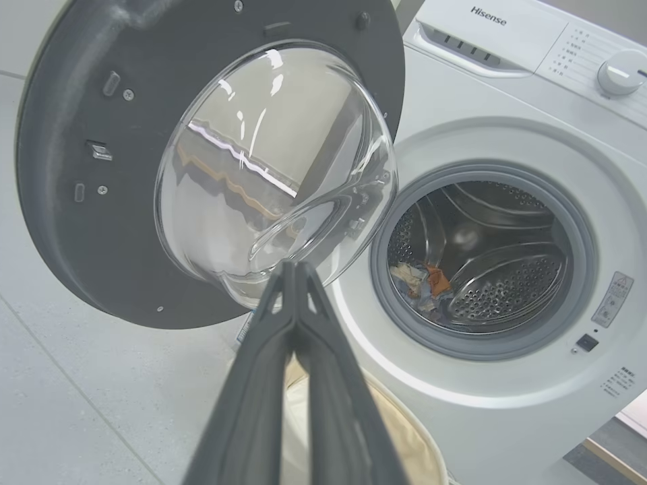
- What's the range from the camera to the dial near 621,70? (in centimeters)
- 45.6 centimeters.
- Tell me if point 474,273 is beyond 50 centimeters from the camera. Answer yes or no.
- Yes.
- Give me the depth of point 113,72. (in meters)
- 0.210 meters.
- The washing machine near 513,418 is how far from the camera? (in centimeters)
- 57.7 centimeters.
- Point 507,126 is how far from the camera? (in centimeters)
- 51.3 centimeters.
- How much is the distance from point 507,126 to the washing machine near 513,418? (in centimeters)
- 47.8 centimeters.
